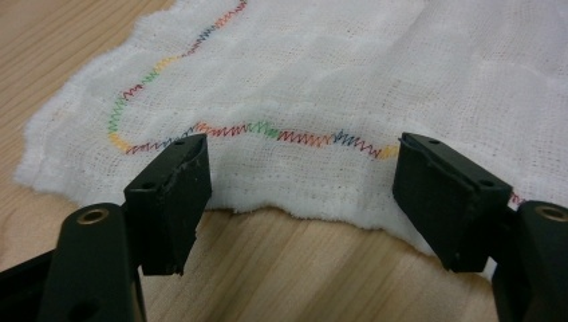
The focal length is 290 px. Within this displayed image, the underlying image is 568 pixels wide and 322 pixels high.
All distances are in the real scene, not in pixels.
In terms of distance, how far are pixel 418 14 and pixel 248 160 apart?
0.109 metres

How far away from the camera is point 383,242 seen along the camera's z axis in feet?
0.326

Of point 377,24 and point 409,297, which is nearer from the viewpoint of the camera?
point 409,297

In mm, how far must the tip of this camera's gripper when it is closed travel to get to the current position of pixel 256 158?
16

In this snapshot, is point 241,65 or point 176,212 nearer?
point 176,212

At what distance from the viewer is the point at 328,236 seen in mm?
100

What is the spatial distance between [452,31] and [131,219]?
0.478ft

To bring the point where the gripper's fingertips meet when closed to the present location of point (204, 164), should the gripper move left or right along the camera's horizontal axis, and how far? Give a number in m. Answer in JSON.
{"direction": "left", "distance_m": 0.029}

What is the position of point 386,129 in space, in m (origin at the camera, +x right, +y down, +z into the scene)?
(0.041, -0.013, 0.117)

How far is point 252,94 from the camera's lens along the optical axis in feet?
0.406

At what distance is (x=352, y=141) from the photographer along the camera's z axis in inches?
4.52

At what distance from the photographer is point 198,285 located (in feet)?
0.307

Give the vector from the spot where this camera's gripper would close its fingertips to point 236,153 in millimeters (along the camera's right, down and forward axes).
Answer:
(-23, 2, 5)

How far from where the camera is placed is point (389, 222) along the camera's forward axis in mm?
101

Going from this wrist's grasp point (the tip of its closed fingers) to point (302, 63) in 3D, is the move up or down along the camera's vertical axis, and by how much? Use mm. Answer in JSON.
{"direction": "up", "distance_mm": 39}

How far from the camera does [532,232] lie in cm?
5.8

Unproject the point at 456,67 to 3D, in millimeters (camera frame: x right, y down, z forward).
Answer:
(75, -41, 125)

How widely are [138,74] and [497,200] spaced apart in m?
0.137

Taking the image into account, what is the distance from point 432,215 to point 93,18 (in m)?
0.172

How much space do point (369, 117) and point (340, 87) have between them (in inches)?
0.71

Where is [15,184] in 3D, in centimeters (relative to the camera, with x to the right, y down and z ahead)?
(-10.0, 0.9, 10.7)

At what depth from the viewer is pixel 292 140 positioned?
115mm

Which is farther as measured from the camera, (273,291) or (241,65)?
(241,65)

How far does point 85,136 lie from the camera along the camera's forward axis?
11.5cm

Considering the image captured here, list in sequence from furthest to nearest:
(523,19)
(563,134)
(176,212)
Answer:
(523,19) > (563,134) > (176,212)

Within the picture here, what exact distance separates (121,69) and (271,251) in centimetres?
10.4

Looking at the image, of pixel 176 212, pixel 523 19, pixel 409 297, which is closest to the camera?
pixel 176 212
